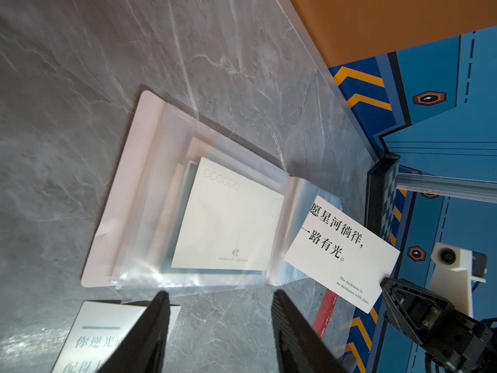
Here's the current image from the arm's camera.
As seen from the camera, a string stretched from the gripper to the album at (125, 181) would run in which direction, left or right?
Answer: left
If the album at (125, 181) switched sides relative to the gripper, would it end up on the camera's right?
Answer: yes
If the white card at (341, 249) swapped spots with whatever lies at the centre of the frame, would the centre item head left or right?
Answer: right
